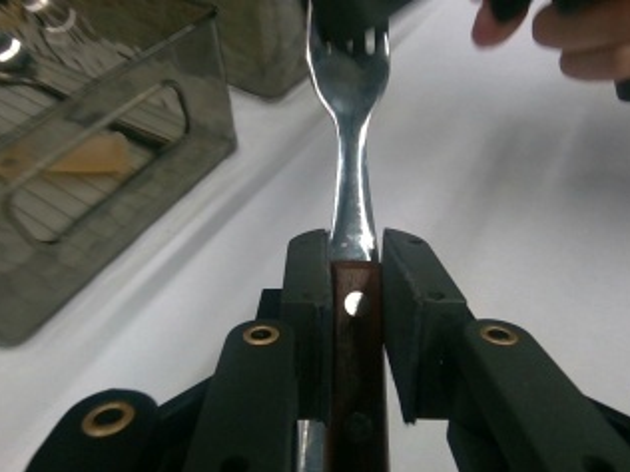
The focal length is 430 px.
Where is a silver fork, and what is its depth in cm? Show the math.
Pixel: (347, 64)
Endpoints: (348, 42), (348, 259)
Size in pixels = 259 - 42 = 217 px
True size: about 5.5 cm
Depth = focal length * true size / size in pixels = 430 * 5.5 / 217 = 10.9 cm
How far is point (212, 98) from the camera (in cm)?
20.7
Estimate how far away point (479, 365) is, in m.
0.064
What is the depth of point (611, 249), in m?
0.202
